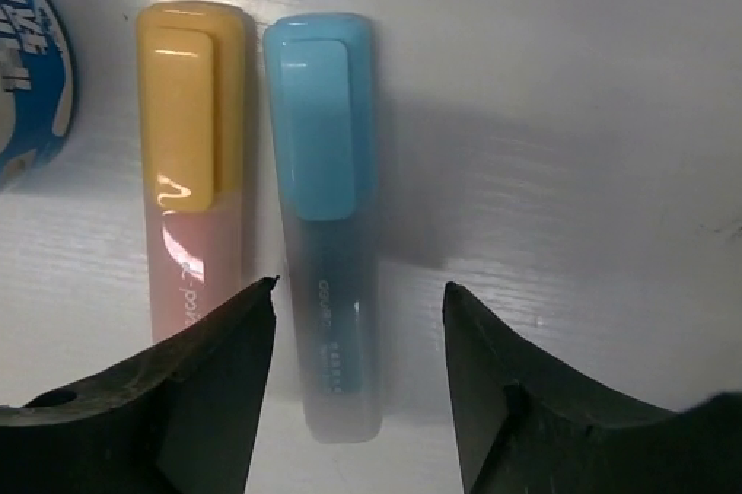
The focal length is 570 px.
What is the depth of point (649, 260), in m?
0.160
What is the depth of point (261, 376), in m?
0.135
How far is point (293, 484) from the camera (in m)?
0.189
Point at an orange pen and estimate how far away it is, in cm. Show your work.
Position in the image: (193, 41)
Endpoints: (145, 172), (241, 169)
Size in the image = √((241 − 145)² + (172 − 169)²) = 96 px
Real size ≈ 2.1 cm
Distance from the camera = focal length × real size ÷ size in the image = 570 × 2.1 ÷ 96 = 12.5 cm
